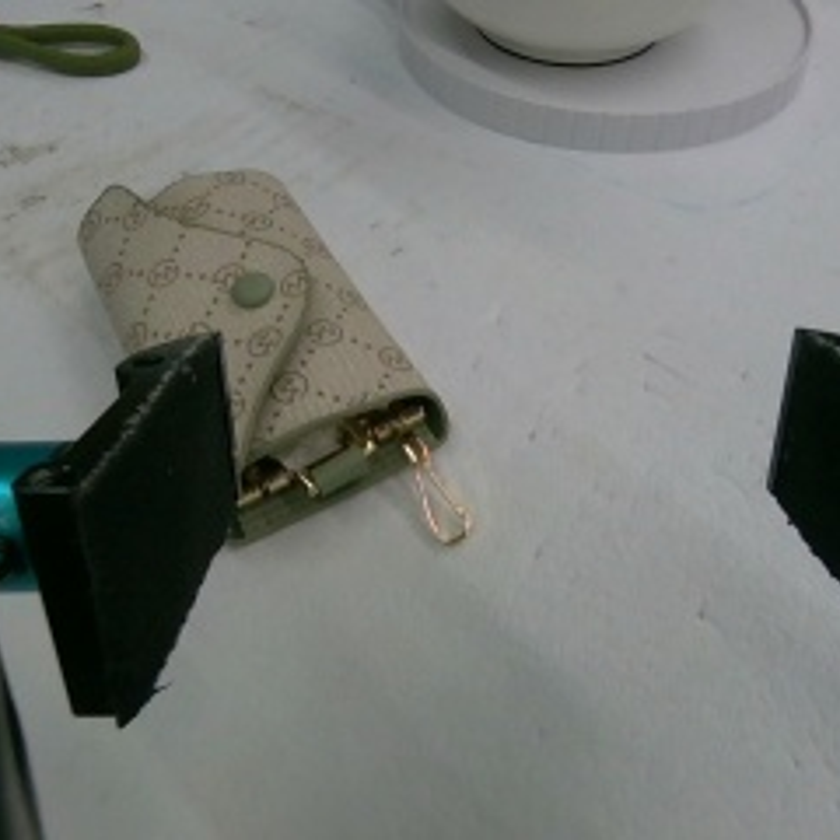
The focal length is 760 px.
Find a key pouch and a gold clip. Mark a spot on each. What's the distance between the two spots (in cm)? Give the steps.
Key pouch: pixel (211, 260), depth: about 18.7 cm
Gold clip: pixel (425, 481), depth: about 18.5 cm
Difference across the image: about 7.5 cm
Depth difference = 18.7 - 18.5 = 0.2 cm
Total distance = sqrt(difference across the image^2 + depth difference^2) = sqrt(7.5^2 + 0.2^2) = 7.5 cm
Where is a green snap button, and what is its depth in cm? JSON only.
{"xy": [250, 292], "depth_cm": 17.8}
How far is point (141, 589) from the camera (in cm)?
8.0
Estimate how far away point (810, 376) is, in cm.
10.0
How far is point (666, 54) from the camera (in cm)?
28.8
